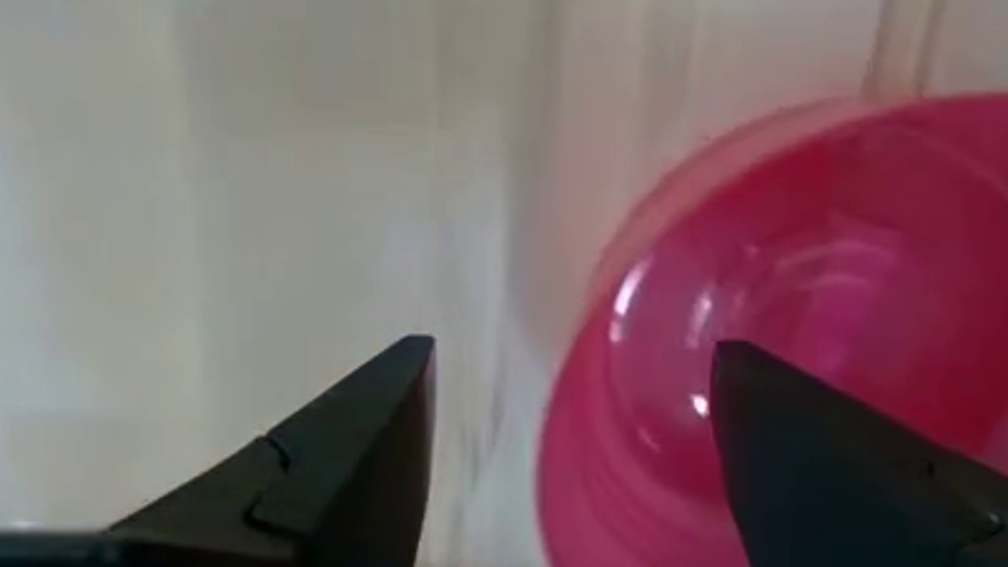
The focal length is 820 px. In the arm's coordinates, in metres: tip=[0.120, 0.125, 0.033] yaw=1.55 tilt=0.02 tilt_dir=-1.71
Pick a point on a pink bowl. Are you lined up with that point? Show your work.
Pink bowl: pixel (1006, 257)
Where the gripper would land: (571, 227)
Offset right in the image ≈ 0.088 m
Offset up in the image ≈ -0.004 m
Image right, in the arm's axes = (cos(yaw), sin(yaw)) = (cos(1.55), sin(1.55)) = (0.021, 1.000)
Image up, in the arm's axes = (-sin(yaw), cos(yaw)) = (-1.000, 0.021)
Move = offset right × image right + offset up × image up = 0.088 × (0.021, 1.000) + (-0.004) × (-1.000, 0.021) = (0.006, 0.088) m
Goal = tip + move = (0.120, 0.125) + (0.006, 0.088) = (0.126, 0.213) m
Distance to move = √(0.006² + 0.088²) = 0.088 m
Lined up (within 0.02 m)? 0.088 ≥ 0.02, so no
